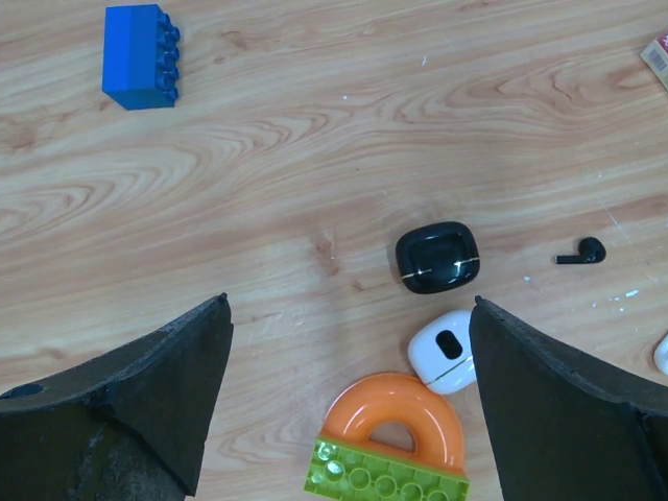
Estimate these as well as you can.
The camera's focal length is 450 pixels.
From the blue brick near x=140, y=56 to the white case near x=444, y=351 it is 0.29 metres.
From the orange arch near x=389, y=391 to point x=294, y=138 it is 0.19 metres.
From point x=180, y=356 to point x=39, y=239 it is 0.30 metres.
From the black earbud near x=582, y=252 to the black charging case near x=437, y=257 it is 0.10 metres.
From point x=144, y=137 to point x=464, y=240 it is 0.25 metres.
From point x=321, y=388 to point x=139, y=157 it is 0.22 metres.
